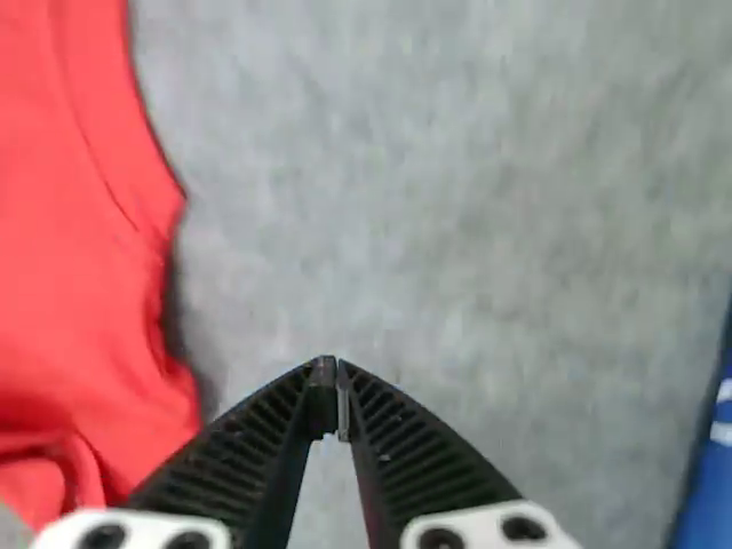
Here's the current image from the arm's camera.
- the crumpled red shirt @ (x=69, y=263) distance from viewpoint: 16.5 cm.
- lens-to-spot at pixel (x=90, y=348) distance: 17.0 cm.
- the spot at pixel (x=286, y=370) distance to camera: 17.5 cm.
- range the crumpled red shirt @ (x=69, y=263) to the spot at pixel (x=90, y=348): 2.8 cm.
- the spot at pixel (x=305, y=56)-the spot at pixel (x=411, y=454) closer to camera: The spot at pixel (x=411, y=454).
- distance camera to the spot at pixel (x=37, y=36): 14.9 cm.
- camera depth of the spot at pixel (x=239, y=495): 8.0 cm.
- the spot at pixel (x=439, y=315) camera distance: 16.9 cm.
